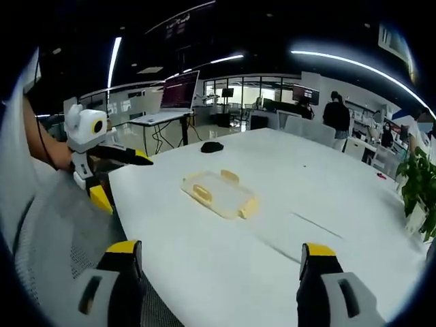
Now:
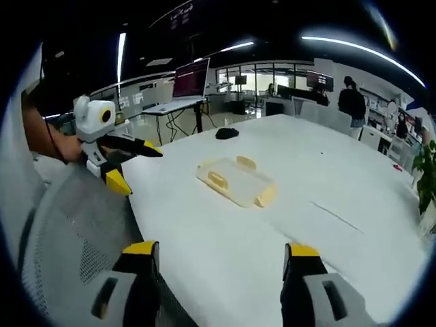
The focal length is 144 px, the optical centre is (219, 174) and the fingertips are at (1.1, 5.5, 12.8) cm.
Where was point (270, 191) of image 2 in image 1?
[252, 203]
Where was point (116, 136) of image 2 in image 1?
[107, 146]
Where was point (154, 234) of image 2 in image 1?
[138, 238]
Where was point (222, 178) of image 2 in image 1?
[206, 191]
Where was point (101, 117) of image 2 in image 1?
[93, 127]
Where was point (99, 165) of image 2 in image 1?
[84, 179]
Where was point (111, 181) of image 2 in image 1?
[94, 196]
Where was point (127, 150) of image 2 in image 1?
[118, 159]
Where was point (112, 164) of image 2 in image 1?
[97, 179]
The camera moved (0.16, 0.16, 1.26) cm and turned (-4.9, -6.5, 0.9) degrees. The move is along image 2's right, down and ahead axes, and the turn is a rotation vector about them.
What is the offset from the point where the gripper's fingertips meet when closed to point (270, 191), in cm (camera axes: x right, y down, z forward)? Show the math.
Same point in image 1: (252, 203)
Lens distortion: small
Corrected for the turn = (252, 203) rotated by (4.9, 6.5, -0.9) degrees = (270, 190)
Disparity in y = 190 - 191 = -1 px, too small to triangulate
Estimated depth ≈ 28.7 cm
Right of the camera ≈ 10.8 cm
Down from the camera ≈ 3.7 cm
Offset = (right, down, depth) - fingertips = (10.8, 3.7, 28.7) - (1.1, 5.5, 12.8) = (9.7, -1.8, 15.9) cm
Between the fingers? no
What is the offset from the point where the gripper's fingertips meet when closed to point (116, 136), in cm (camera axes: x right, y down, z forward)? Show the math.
Same point in image 1: (107, 146)
Lens distortion: too large to triangulate
Estimated depth ≈ 22.2 cm
Right of the camera ≈ -20.0 cm
Down from the camera ≈ -7.3 cm
Offset = (right, down, depth) - fingertips = (-20.0, -7.3, 22.2) - (1.1, 5.5, 12.8) = (-21.1, -12.8, 9.4) cm
Between the fingers? no
